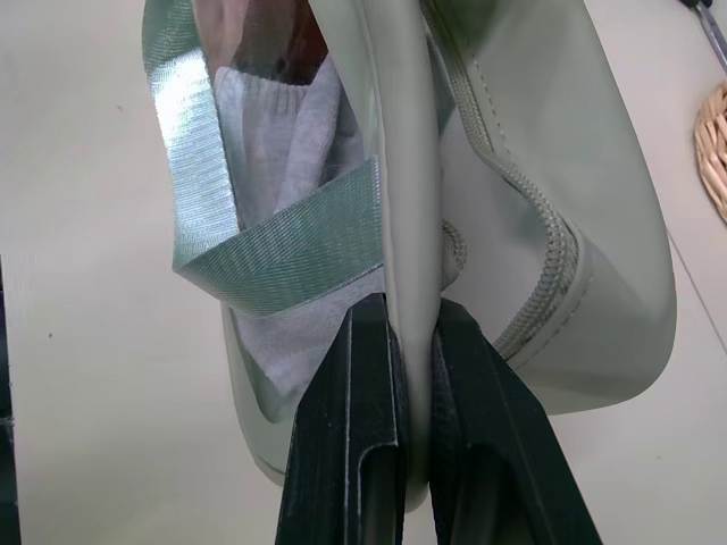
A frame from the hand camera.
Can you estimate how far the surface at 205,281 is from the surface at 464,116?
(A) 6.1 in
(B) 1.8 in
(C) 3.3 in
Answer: C
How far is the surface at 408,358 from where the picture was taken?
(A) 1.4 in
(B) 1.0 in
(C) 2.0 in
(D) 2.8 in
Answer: D
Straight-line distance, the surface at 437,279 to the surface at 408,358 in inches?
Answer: 0.5 in
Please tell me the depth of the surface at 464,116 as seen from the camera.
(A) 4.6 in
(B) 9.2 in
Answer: A
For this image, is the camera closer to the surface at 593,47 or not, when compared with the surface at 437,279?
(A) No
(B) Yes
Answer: A
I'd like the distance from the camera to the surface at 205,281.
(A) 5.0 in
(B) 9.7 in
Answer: A
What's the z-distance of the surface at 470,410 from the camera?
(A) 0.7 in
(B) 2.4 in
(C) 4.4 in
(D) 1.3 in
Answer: B
